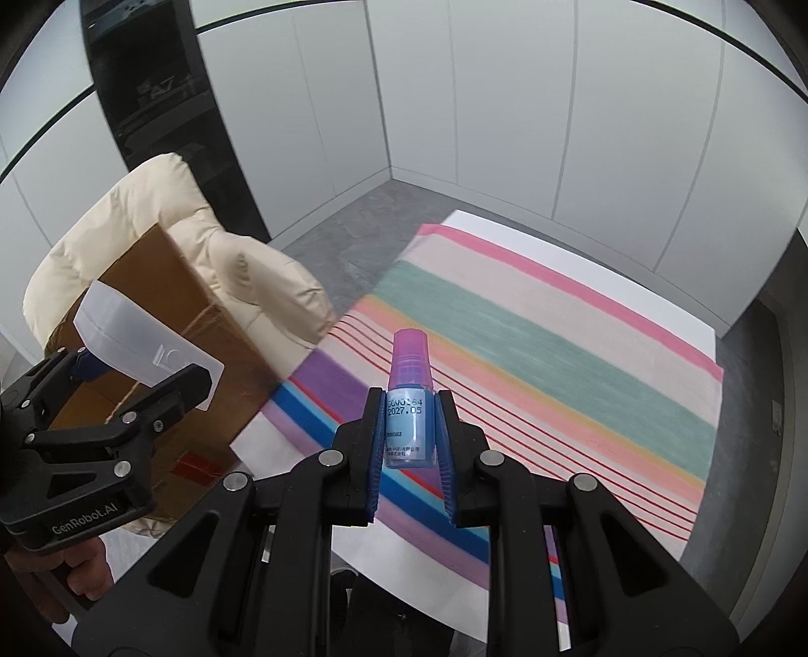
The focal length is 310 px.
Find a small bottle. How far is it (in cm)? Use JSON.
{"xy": [410, 411], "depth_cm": 10.6}
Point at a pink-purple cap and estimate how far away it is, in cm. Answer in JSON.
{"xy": [410, 349], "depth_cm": 13.2}
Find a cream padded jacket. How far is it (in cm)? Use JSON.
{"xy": [270, 295], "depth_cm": 43.6}
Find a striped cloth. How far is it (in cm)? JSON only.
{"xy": [570, 384], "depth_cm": 33.2}
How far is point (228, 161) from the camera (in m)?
0.895
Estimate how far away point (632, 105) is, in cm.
58.0
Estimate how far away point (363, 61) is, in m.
1.031
